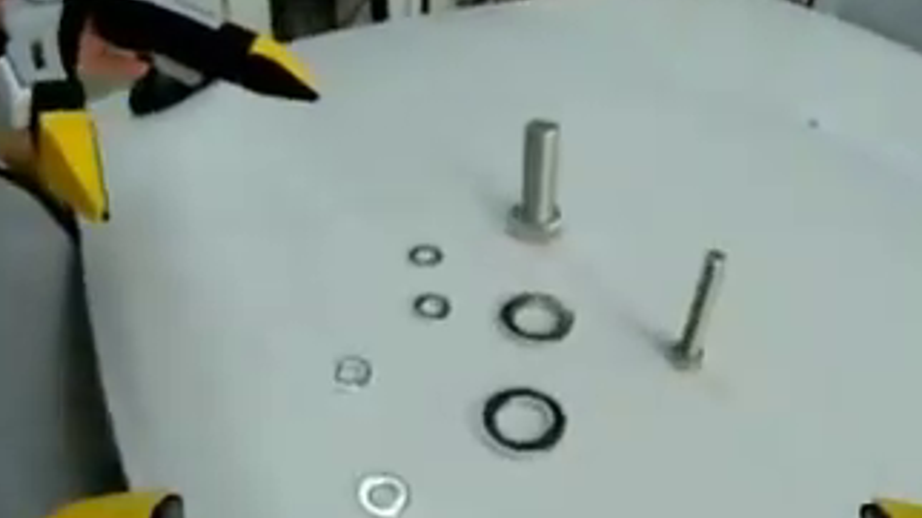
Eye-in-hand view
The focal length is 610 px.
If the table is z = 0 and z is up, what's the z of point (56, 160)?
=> 4.5 inches.
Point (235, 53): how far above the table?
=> 4.3 inches.
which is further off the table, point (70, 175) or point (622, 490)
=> Point (70, 175).
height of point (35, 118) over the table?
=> 5.0 inches.
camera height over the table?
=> 7.8 inches.
